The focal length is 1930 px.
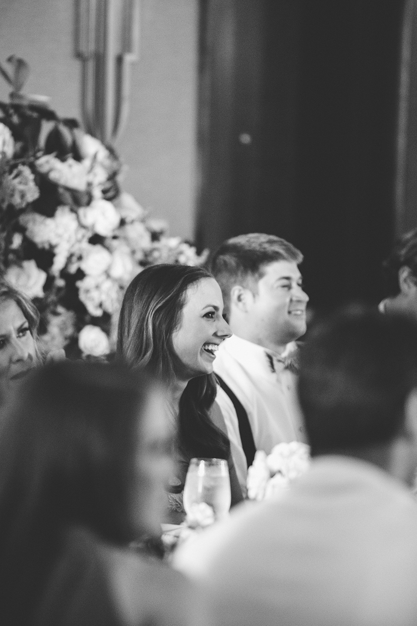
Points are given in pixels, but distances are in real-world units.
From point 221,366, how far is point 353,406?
415cm

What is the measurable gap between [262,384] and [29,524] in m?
4.38

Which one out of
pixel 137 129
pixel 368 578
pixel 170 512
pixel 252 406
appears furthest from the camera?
pixel 137 129

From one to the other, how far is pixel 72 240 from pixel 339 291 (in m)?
3.64

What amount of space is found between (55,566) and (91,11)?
6323mm

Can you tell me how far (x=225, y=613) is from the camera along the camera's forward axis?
2305 mm

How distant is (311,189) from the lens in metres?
10.0

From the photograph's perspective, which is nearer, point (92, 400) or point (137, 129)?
point (92, 400)

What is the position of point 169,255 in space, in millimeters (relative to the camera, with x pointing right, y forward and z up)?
(-146, 7270, 218)

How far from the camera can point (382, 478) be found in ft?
7.92

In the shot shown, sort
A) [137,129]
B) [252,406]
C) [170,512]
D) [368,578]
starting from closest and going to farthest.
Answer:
[368,578] < [170,512] < [252,406] < [137,129]

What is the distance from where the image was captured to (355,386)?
8.23 ft

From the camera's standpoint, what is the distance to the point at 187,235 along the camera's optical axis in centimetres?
930

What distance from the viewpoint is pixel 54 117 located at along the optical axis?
6852 mm

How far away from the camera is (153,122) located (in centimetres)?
895

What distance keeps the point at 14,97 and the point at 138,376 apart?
445 cm

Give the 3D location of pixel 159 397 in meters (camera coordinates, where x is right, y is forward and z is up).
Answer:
(-0.06, 2.43, -0.11)

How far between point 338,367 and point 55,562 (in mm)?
520

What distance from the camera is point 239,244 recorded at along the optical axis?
23.4 feet

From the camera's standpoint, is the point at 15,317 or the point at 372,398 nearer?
the point at 372,398

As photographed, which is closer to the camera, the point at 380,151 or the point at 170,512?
the point at 170,512

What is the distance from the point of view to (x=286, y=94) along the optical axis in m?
9.91

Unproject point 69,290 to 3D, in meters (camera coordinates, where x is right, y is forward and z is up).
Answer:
(-0.49, 6.83, 0.08)
